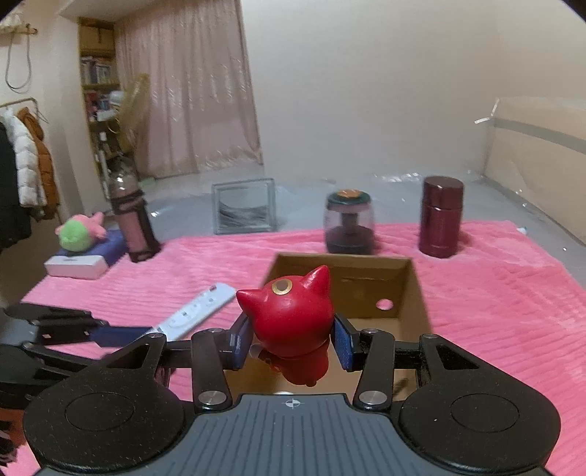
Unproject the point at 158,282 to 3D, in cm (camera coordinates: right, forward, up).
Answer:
(-35.5, 67.5, -8.1)

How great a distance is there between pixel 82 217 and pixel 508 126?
1.92 metres

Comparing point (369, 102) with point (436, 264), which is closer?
point (436, 264)

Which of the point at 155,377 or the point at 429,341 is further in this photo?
the point at 429,341

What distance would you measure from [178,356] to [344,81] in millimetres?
1382

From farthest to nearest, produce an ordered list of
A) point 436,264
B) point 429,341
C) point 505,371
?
point 436,264, point 505,371, point 429,341

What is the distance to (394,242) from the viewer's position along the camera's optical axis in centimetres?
70.0

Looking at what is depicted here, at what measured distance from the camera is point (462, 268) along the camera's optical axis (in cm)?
55.5

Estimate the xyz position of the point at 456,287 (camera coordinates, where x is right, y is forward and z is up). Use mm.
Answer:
(350, 502, -74)

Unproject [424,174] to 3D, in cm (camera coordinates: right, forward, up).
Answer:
(69.8, 127.5, 41.0)

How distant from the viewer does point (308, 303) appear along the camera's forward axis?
123 millimetres

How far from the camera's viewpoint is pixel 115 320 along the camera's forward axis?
1.817ft

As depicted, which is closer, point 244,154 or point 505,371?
point 505,371

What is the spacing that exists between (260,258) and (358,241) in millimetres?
250

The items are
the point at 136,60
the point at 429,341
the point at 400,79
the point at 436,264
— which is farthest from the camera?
the point at 136,60

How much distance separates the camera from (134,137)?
80.54 inches

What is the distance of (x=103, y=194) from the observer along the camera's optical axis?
1848 millimetres

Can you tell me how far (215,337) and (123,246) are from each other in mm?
974

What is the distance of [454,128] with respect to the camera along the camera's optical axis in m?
1.14

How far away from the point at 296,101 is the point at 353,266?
1.09 m

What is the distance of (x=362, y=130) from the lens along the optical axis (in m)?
1.23

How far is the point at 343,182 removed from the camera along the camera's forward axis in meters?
1.27

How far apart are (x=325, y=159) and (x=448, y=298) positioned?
3.354 feet
